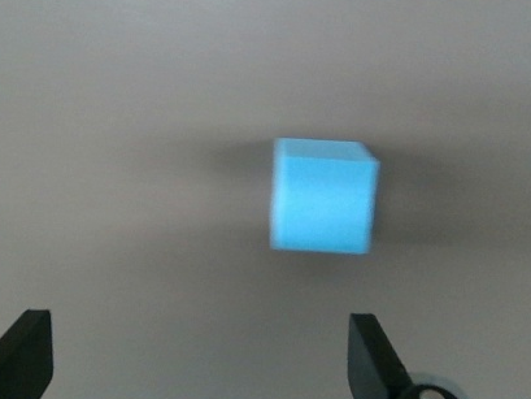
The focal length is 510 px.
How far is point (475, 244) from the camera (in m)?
0.379
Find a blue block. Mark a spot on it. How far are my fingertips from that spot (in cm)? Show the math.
Where the fingertips would meet: at (202, 322), depth ≈ 16.4 cm
Blue block: at (323, 178), depth ≈ 30.1 cm
Ahead = object depth - fingertip depth = 30.1 - 16.4 = 13.7 cm
Right of the fingertips ≈ 6.4 cm
Down from the fingertips ≈ -3.4 cm
Distance = sqrt(ahead^2 + right^2 + down^2) = sqrt(13.7^2 + 6.4^2 + (-3.4)^2) = 15.5 cm
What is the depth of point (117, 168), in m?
0.382
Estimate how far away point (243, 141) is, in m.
0.371
